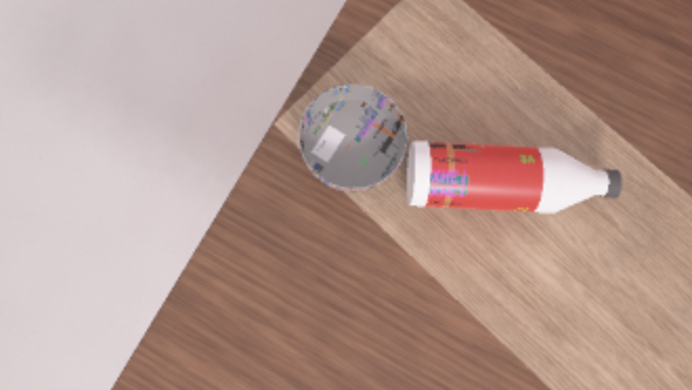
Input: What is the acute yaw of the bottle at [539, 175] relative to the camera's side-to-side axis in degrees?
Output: 3 degrees
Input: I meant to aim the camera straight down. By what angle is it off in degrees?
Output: 10 degrees
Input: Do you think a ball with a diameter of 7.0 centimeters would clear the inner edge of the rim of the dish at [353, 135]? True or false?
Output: true
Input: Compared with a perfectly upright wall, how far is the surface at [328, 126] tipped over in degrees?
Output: 90 degrees
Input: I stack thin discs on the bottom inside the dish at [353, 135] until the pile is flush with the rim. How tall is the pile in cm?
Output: 3.8 centimeters
